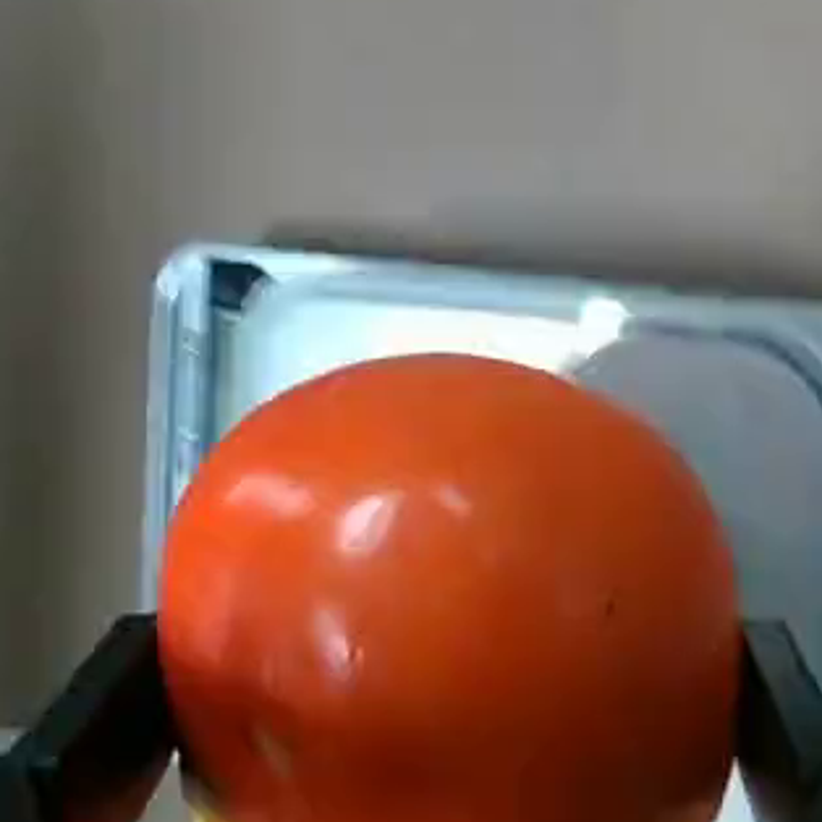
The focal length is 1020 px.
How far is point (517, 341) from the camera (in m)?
0.20
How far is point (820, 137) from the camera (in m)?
0.21
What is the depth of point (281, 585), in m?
0.12
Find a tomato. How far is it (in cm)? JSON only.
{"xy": [451, 621], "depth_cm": 11.5}
